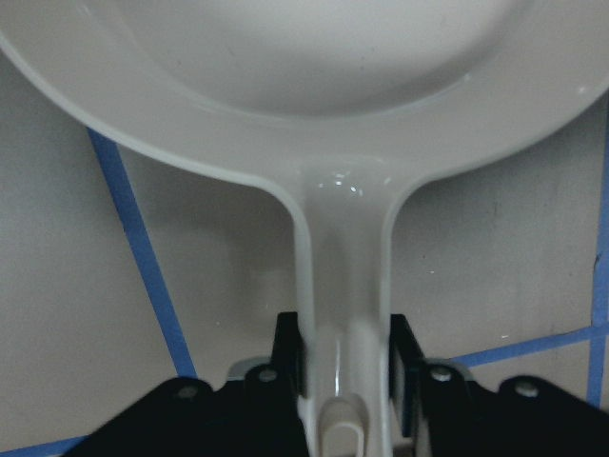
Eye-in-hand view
Estimate how far from the lens the spot at pixel (122,50) is. -> Depth: 16.8 cm.
Compared with the spot at pixel (39,100), is the spot at pixel (187,151) closer to the camera? Return a boolean. -> true
From the camera's point of view, is the spot at pixel (69,228) or the spot at pixel (269,424) farther away? -> The spot at pixel (69,228) is the more distant one.
What's the camera's distance to the spot at pixel (436,135)? -> The depth is 17.2 cm.
Depth to the spot at pixel (433,424), please. -> 10.4 cm.
